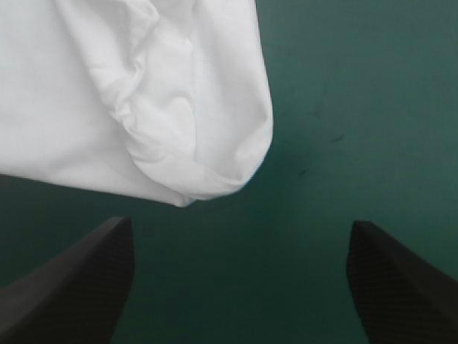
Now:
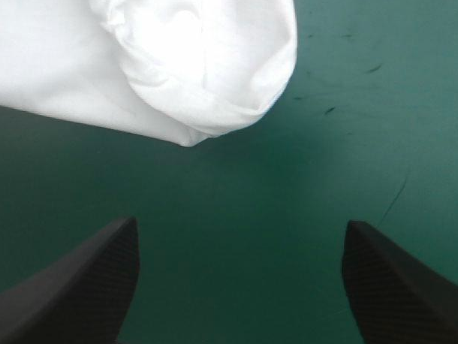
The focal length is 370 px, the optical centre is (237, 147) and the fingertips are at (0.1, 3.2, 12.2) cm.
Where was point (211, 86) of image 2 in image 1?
[201, 159]
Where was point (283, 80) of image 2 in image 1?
[262, 153]
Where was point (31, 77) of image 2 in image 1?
[46, 153]
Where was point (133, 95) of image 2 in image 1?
[135, 168]
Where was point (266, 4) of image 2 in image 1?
[246, 91]
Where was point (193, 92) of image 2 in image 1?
[186, 165]
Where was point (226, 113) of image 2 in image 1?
[214, 184]
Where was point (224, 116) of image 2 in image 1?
[213, 186]
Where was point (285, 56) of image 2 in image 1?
[263, 133]
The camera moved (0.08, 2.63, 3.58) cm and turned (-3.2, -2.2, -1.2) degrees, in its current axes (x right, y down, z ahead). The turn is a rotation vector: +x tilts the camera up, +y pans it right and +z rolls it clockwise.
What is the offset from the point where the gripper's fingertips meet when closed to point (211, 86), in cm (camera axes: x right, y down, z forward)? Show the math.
In image 1: (201, 159)
Lens distortion: small
Corrected for the turn = (201, 159) rotated by (3.2, 2.2, 1.2) degrees = (215, 138)
Disparity in y = 138 - 86 = 52 px
Pixels from centre = 138 - 147 = -9 px
Depth = (focal length * move down - pixels from centre * move ahead) / disparity = (370 * 2.63 - (-9) * 3.58) / 52 = (973.1 - (-32.22)) / 52 = 1005.32 / 52 = 19.3 cm
Right of the camera = (x - centre x) * depth / focal length = (211 - 237) * 19.3 / 370 = -1.4 cm
Down from the camera = (y - centre y) * depth / focal length = (86 - 147) * 19.3 / 370 = -3.2 cm
Offset = (right, down, depth) - fingertips = (-1.4, -3.2, 19.3) - (0.1, 3.2, 12.2) = (-1.5, -6.4, 7.1) cm
Between the fingers? no
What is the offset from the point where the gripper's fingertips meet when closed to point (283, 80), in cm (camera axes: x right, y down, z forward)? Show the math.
In image 1: (262, 153)
Lens distortion: small
Corrected for the turn = (262, 153) rotated by (3.2, 2.2, 1.2) degrees = (276, 133)
Disparity in y = 133 - 80 = 53 px
Pixels from centre = 133 - 147 = -14 px
Depth = (focal length * move down - pixels from centre * move ahead) / disparity = (370 * 2.63 - (-14) * 3.58) / 53 = (973.1 - (-50.12)) / 53 = 1023.22 / 53 = 19.3 cm
Right of the camera = (x - centre x) * depth / focal length = (283 - 237) * 19.3 / 370 = 2.4 cm
Down from the camera = (y - centre y) * depth / focal length = (80 - 147) * 19.3 / 370 = -3.5 cm
Offset = (right, down, depth) - fingertips = (2.4, -3.5, 19.3) - (0.1, 3.2, 12.2) = (2.3, -6.7, 7.1) cm
Between the fingers? no
